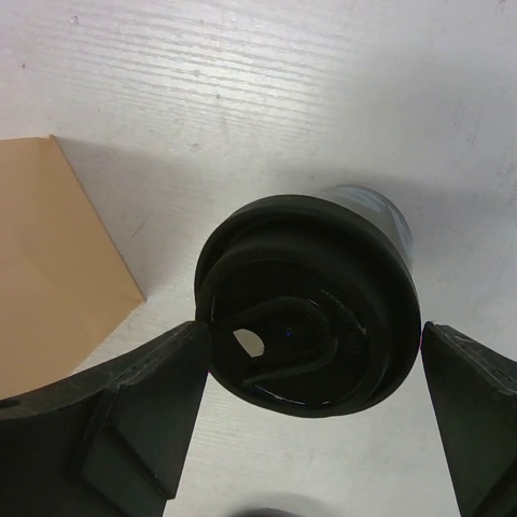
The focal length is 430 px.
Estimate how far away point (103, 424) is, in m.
0.08
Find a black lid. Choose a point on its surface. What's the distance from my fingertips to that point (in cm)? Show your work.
Where the fingertips would meet: pixel (308, 310), depth: about 14.9 cm
Black lid: pixel (305, 304), depth: about 14.4 cm
Ahead = object depth - fingertip depth = 14.4 - 14.9 = -0.5 cm
Right of the fingertips: about -0.1 cm
Down from the fingertips: about -0.3 cm
Total distance = sqrt(ahead^2 + right^2 + down^2) = sqrt((-0.5)^2 + (-0.1)^2 + (-0.3)^2) = 0.6 cm
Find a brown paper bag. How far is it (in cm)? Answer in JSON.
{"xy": [54, 284], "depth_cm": 20.2}
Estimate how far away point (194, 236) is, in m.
0.25
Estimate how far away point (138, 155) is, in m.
0.24
